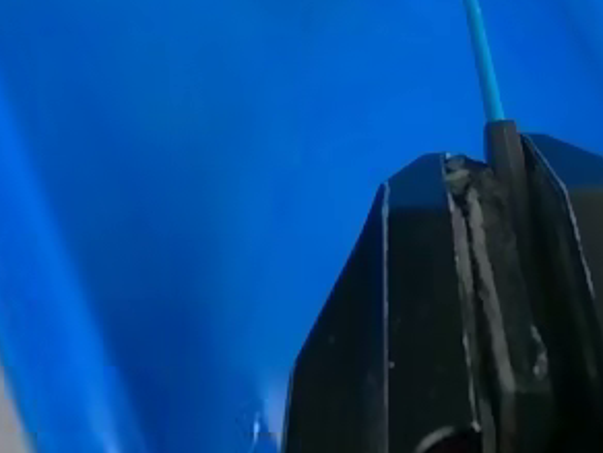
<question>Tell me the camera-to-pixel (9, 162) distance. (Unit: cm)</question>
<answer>10.8</answer>
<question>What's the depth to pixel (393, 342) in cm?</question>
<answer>6.2</answer>
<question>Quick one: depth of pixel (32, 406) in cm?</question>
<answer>9.9</answer>
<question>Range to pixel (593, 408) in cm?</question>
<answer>5.7</answer>
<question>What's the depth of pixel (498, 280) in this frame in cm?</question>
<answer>6.9</answer>
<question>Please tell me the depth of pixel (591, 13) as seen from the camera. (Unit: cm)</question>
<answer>22.1</answer>
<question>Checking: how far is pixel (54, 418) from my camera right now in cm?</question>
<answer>9.9</answer>
